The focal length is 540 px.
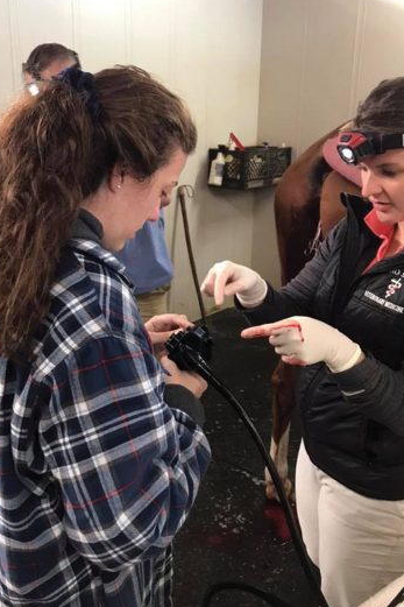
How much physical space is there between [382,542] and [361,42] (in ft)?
10.2

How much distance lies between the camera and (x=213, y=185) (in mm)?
3600

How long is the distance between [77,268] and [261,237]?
11.7 feet

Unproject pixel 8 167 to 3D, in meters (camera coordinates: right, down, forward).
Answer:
(-0.23, -0.16, 0.64)

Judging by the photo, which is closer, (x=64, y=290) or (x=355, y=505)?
(x=64, y=290)

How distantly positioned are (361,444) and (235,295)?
41 centimetres

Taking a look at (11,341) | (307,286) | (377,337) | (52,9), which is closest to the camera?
(11,341)

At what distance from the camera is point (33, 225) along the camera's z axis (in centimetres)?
62

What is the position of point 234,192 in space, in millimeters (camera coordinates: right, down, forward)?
(231, -784, 3841)

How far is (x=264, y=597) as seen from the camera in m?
1.23

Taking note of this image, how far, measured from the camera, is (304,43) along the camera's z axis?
356 centimetres

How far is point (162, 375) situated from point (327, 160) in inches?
64.2

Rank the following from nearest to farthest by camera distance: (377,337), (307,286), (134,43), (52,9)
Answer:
(377,337)
(307,286)
(52,9)
(134,43)

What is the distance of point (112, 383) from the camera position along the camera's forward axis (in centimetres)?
62

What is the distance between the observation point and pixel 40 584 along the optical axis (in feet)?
2.35

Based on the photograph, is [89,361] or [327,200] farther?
[327,200]

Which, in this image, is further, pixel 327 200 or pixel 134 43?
pixel 134 43

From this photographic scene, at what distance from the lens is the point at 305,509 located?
1.29 m

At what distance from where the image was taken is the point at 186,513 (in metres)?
0.71

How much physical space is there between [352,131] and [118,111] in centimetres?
54

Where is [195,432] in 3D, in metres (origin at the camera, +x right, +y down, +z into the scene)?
(-0.01, 0.18, 0.78)

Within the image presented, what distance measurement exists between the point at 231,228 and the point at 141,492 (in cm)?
339

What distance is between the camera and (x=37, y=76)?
70.5 inches
